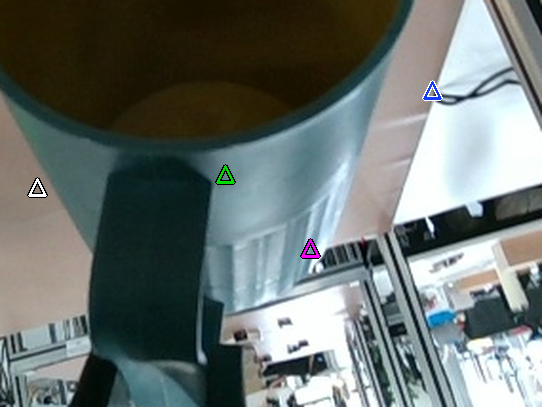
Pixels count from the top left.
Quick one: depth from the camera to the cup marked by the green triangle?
0.115 m.
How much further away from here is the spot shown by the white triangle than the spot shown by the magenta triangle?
0.757 m.
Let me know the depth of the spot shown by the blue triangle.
0.979 m.
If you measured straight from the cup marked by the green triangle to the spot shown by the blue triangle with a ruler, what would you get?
0.902 m.
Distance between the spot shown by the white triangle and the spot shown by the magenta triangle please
0.817 m.
